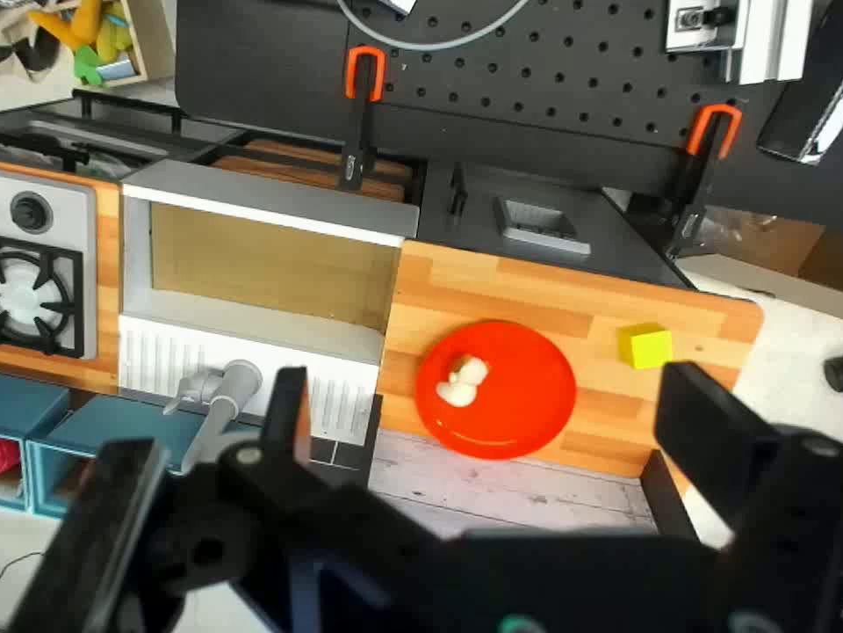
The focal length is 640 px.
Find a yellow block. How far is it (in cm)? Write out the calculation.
Pixel: (644, 339)
Edges: (643, 323), (648, 367)
Size in the image = sqrt((648 - 643)^2 + (367 - 323)^2) = 44 px
Real size: about 5.0 cm
Distance from the camera = focal length * real size / size in the image = 640 * 5.0 / 44 = 72.7 cm
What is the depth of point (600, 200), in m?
1.187
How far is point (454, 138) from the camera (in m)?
0.670
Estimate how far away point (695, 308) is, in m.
0.705
